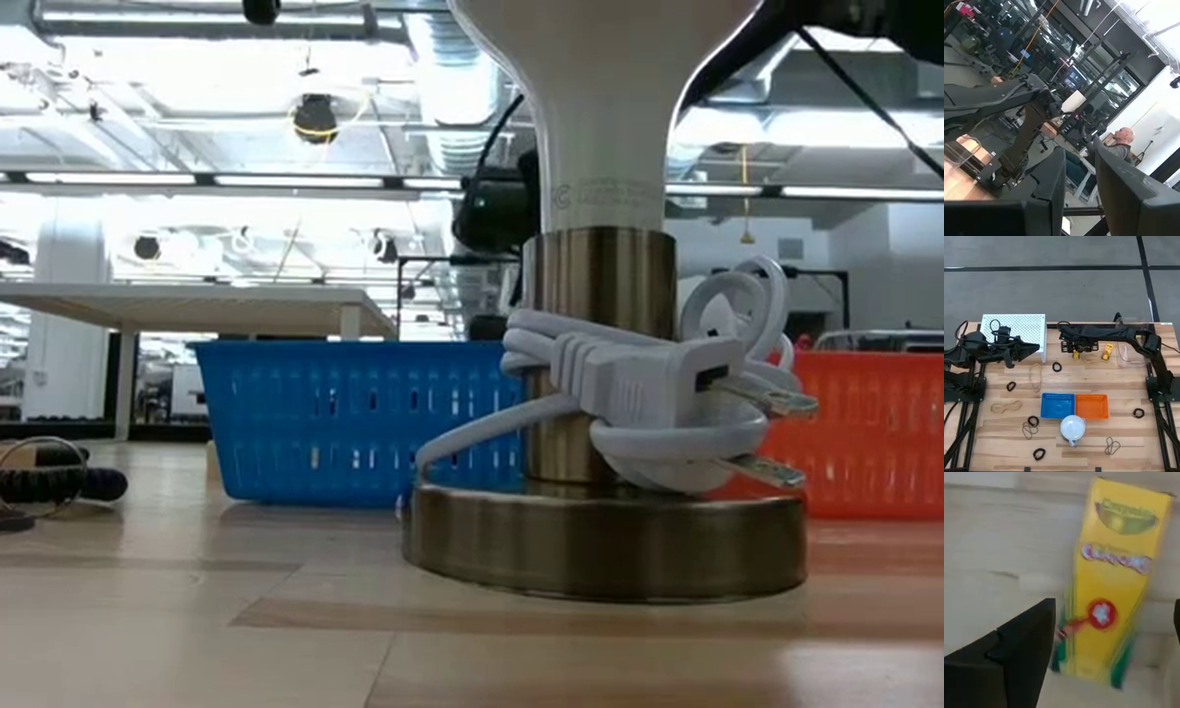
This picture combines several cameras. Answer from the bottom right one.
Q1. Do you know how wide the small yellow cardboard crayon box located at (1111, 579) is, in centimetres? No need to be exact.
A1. 3 cm

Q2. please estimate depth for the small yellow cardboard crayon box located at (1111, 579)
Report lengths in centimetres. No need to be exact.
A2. 12 cm

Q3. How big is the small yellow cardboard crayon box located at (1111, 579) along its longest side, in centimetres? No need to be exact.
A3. 9 cm

